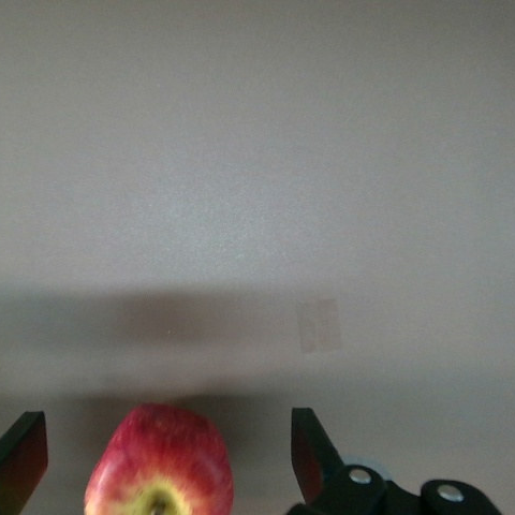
How far does the apple lie from the point of view of this shot?
About 6.8 inches.
what correction lines the end effector up with the apple? horizontal and vertical
Just 0.2 inches to the left and 1.0 inches down.
